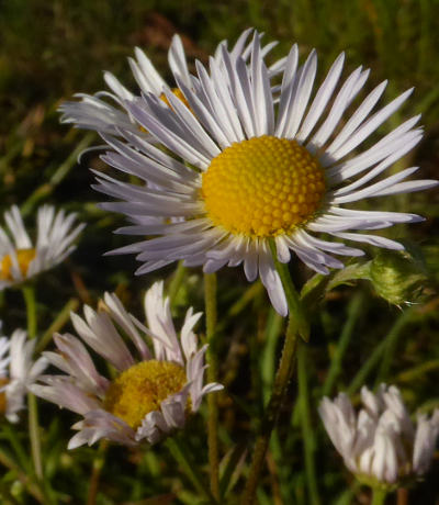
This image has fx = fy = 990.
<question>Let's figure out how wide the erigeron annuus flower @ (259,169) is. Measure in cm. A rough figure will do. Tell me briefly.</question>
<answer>Just about 2 cm.</answer>
